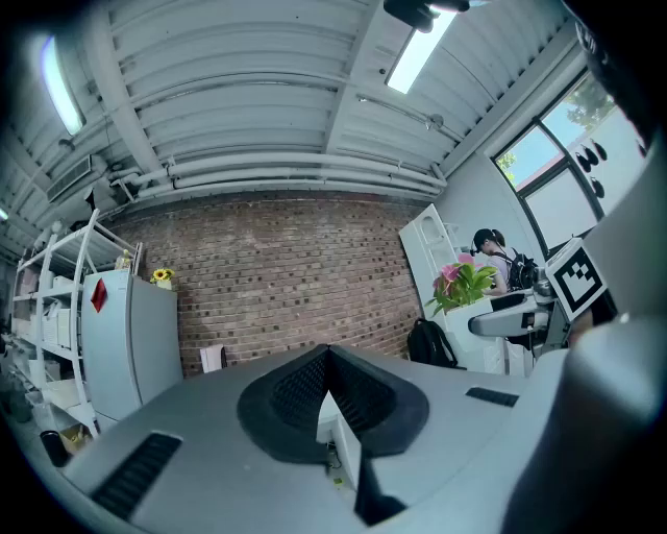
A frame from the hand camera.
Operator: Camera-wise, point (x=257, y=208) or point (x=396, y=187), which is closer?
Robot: Point (x=257, y=208)
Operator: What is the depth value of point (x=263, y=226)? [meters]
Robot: Approximately 1.41 metres
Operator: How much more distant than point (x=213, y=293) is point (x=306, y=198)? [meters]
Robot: Approximately 0.59 metres
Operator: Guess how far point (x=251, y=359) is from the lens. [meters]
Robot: Approximately 1.02 metres
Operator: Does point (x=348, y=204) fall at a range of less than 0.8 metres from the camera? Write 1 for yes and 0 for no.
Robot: 0
